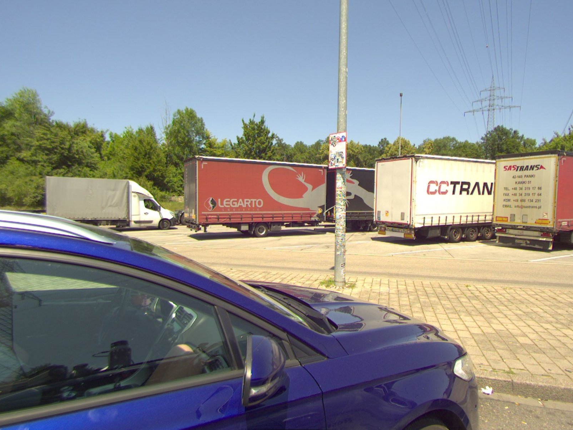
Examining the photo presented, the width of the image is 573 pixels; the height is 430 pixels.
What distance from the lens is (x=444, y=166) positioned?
16648mm

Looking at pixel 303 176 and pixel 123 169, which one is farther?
pixel 123 169

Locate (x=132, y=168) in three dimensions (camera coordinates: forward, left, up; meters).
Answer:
(36.86, 15.93, 4.58)

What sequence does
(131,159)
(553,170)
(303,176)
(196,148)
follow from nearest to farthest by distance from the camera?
(553,170) < (303,176) < (131,159) < (196,148)

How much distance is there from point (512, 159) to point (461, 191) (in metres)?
2.69

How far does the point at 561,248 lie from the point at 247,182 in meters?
14.5

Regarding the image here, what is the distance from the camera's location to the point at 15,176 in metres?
35.2

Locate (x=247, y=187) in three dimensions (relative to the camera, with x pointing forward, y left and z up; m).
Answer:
(18.67, 2.05, 1.39)

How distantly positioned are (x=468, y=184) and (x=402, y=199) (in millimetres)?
4218

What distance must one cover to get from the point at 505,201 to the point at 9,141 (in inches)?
2033

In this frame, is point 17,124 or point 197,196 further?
point 17,124

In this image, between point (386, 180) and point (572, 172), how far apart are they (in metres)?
7.58

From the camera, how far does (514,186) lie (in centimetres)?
1527

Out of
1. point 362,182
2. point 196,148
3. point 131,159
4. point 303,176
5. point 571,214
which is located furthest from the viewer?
point 196,148

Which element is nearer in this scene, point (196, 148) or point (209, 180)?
point (209, 180)

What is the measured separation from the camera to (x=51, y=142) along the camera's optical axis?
120ft

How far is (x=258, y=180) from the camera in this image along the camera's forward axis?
18990 millimetres

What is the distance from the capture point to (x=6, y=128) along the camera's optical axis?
142 ft

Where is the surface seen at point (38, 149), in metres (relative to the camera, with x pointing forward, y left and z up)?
(37.00, 25.62, 6.49)

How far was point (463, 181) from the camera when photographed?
1742 cm

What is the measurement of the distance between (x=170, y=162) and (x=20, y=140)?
18.3m

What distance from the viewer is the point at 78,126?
4466cm

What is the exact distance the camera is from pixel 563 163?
14270 mm
